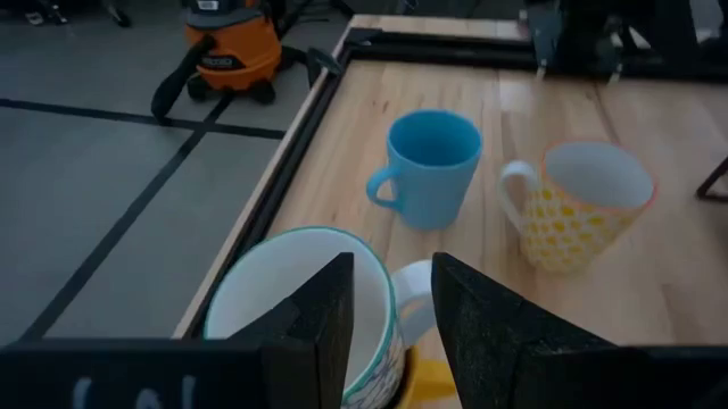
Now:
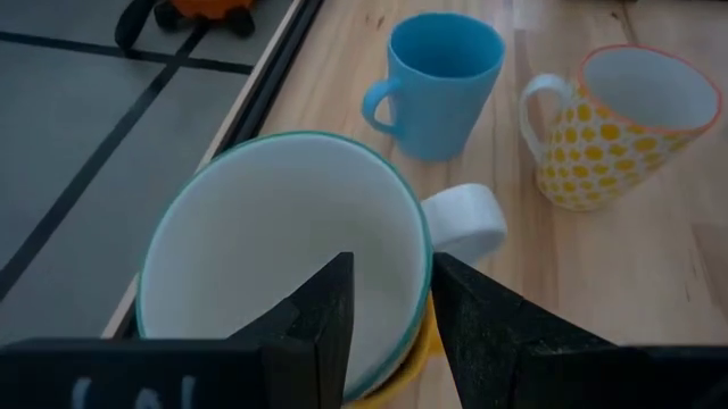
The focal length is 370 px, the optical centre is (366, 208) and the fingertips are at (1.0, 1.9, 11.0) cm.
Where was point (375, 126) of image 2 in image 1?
[378, 203]
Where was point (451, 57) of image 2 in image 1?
[439, 148]
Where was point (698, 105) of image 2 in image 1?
[638, 187]
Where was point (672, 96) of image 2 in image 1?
[621, 179]
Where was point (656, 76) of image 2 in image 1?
[608, 164]
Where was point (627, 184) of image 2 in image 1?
[590, 252]
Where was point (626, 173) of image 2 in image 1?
[587, 243]
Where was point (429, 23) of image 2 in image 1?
[421, 120]
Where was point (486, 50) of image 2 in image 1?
[468, 143]
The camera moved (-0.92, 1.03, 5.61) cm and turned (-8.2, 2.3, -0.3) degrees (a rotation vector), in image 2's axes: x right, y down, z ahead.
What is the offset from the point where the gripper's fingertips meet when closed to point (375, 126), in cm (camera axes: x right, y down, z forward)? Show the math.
In image 1: (378, 203)
Lens distortion: small
Without the rotation = (378, 203) rotated by (8.2, -2.3, 0.3) degrees = (363, 150)
Disparity in y = 150 - 126 = 24 px
Pixels from centre = 150 - 208 = -58 px
Depth = (focal length * move down - pixels from centre * move ahead) / disparity = (370 * 1.03 - (-58) * 5.61) / 24 = (381.1 - (-325.38)) / 24 = 706.48 / 24 = 29.4 cm
Right of the camera = (x - centre x) * depth / focal length = (375 - 366) * 29.4 / 370 = 0.7 cm
Down from the camera = (y - centre y) * depth / focal length = (126 - 208) * 29.4 / 370 = -6.5 cm
Offset = (right, down, depth) - fingertips = (0.7, -6.5, 29.4) - (1.0, 1.9, 11.0) = (-0.3, -8.4, 18.4) cm
Between the fingers? no
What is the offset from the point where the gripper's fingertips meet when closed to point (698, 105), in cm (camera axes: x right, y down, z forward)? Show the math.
In image 1: (638, 187)
Lens distortion: small
Without the rotation = (638, 187) rotated by (8.2, -2.3, 0.3) degrees = (621, 136)
Disparity in x = 621 - 698 = -77 px
Pixels from centre = 621 - 366 = 255 px
Depth = (focal length * move right - pixels from centre * move ahead) / disparity = (370 * (-0.92) - 255 * 5.61) / (-77) = (-340.4 - 1430.55) / (-77) = -1770.95 / (-77) = 23.0 cm
Right of the camera: about 21.0 cm
Down from the camera: about -6.5 cm
Offset = (right, down, depth) - fingertips = (21.0, -6.5, 23.0) - (1.0, 1.9, 11.0) = (20.0, -8.4, 12.0) cm
Between the fingers? no
